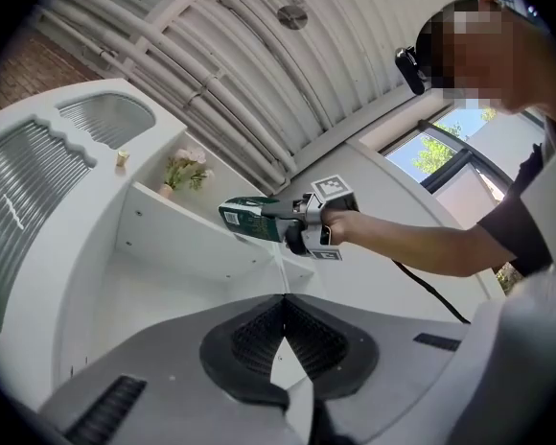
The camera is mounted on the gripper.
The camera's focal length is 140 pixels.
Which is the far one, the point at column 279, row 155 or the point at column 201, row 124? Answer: point at column 279, row 155
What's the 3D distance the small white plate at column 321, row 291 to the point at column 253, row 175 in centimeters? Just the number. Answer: small white plate not found
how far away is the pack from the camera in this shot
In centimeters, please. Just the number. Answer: 32.2
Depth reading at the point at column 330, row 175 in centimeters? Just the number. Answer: 132.5
